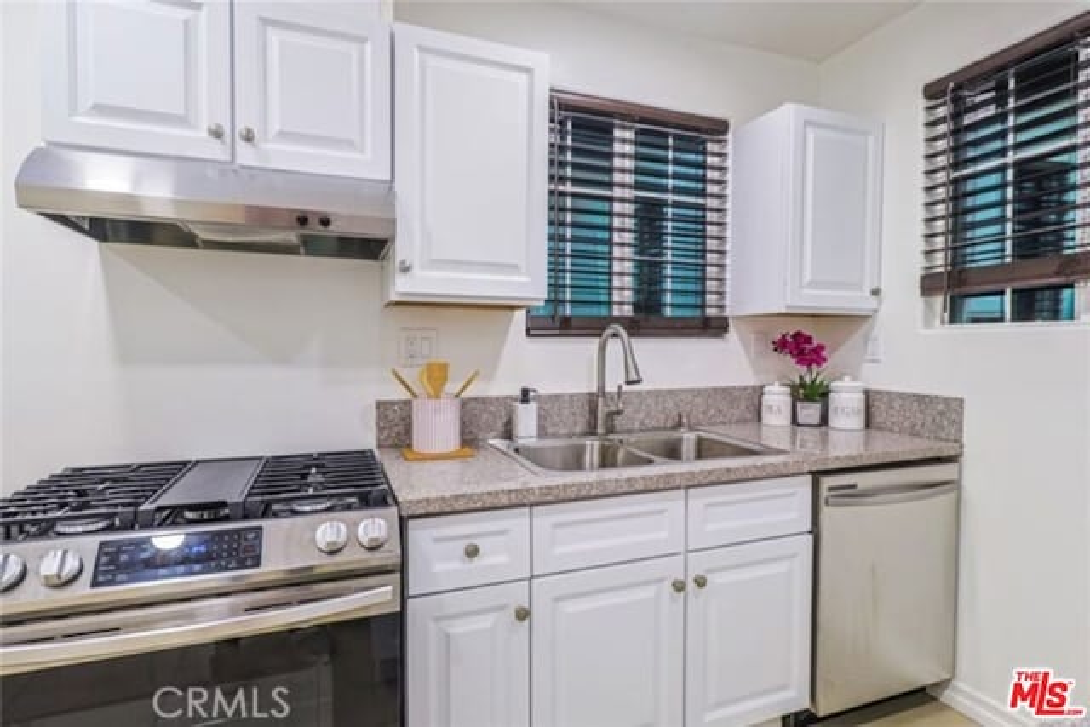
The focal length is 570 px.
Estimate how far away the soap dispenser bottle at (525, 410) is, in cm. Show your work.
Edges: (525, 386), (525, 440)
Physical span: about 18.4 cm
Apparent span = 440 - 386 = 54 px
Distance = focal length * physical span / apparent span = 570 * 18.4 / 54 = 194.2 cm
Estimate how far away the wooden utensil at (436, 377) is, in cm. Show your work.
Edges: (434, 360), (434, 398)
Physical span: about 11.8 cm
Apparent span = 398 - 360 = 38 px
Distance = focal length * physical span / apparent span = 570 * 11.8 / 38 = 177.0 cm
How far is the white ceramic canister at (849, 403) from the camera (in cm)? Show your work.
Edges: (846, 376), (846, 430)
Physical span: about 20.6 cm
Apparent span = 430 - 376 = 54 px
Distance = focal length * physical span / apparent span = 570 * 20.6 / 54 = 217.4 cm
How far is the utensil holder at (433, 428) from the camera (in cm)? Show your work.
Edges: (437, 397), (436, 454)
Physical span: about 17.1 cm
Apparent span = sqrt((437 - 436)^2 + (454 - 397)^2) = 57 px
Distance = focal length * physical span / apparent span = 570 * 17.1 / 57 = 171.0 cm
